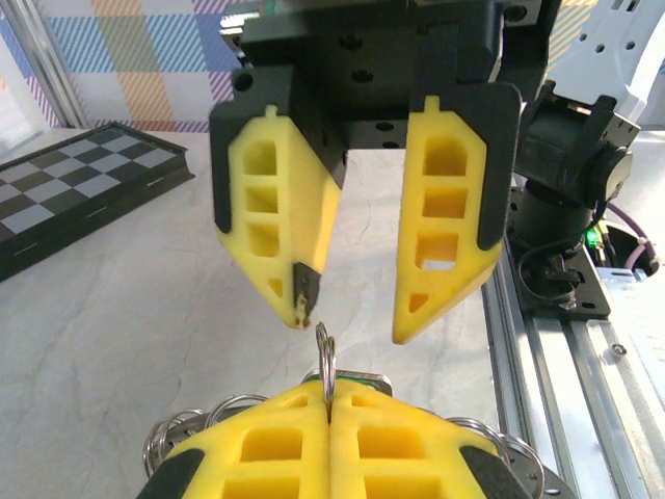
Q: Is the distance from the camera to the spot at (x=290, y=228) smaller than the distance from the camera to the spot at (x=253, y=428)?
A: no
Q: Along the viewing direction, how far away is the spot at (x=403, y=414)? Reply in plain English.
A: The spot at (x=403, y=414) sits about 2.9 in away.
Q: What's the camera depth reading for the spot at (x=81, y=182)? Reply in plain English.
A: Looks like 18.9 in.
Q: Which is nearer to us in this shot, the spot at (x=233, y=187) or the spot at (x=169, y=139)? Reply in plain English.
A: The spot at (x=233, y=187) is nearer the lens.
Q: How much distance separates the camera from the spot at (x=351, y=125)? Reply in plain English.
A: The spot at (x=351, y=125) sits about 5.9 in away.
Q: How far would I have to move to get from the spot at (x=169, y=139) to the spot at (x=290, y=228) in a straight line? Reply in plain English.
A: roughly 24.5 in
